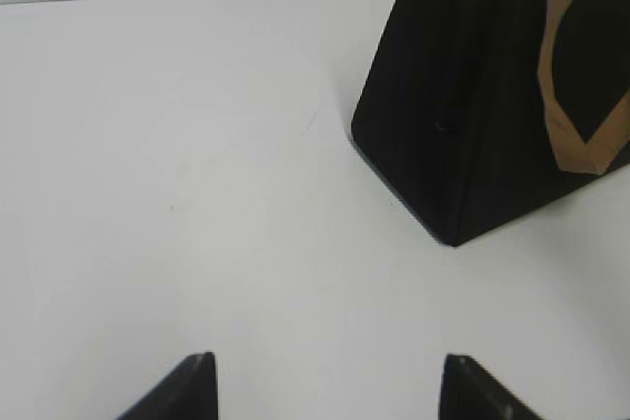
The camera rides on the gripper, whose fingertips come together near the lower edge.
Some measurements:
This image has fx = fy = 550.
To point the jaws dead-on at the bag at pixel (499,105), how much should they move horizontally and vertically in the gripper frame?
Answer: 4.6 in right, then 1.3 in up
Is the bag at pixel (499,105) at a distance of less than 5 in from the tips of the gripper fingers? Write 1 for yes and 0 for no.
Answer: 0
